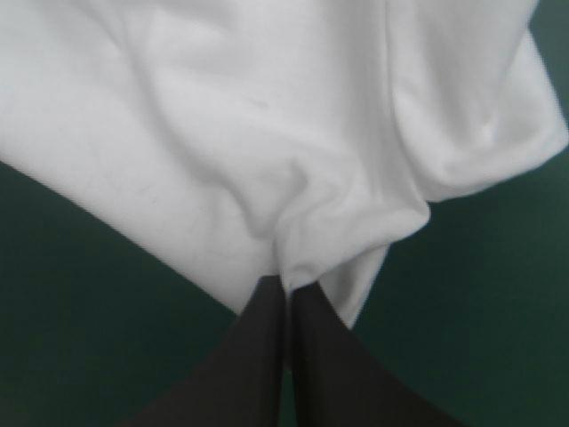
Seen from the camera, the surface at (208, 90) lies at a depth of 0.140 m.
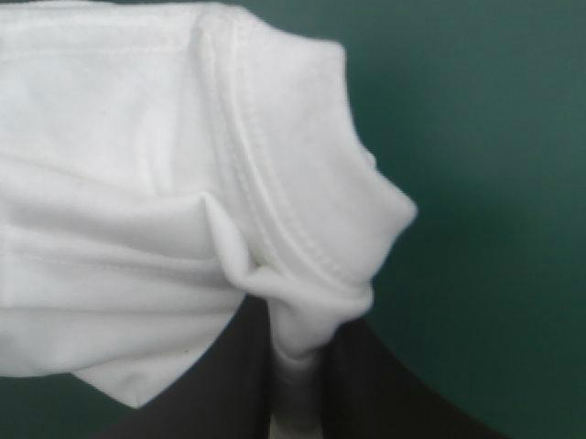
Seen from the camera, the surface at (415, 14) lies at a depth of 0.142 m.
